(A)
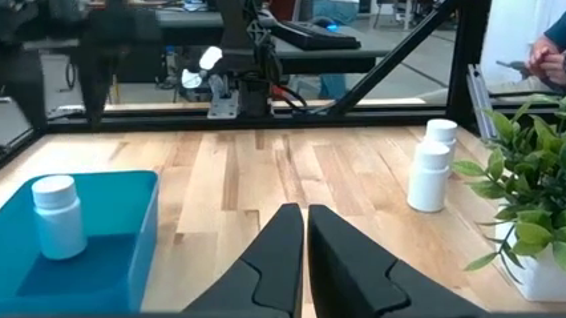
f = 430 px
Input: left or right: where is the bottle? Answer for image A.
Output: left
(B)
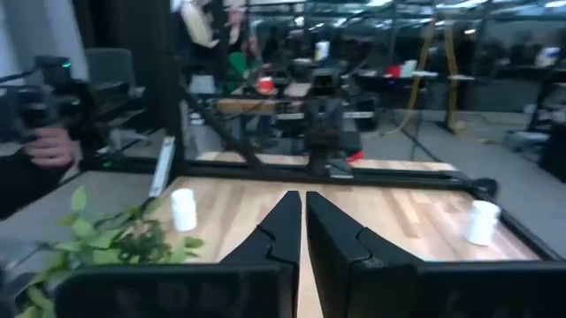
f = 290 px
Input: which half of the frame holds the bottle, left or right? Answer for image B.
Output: left
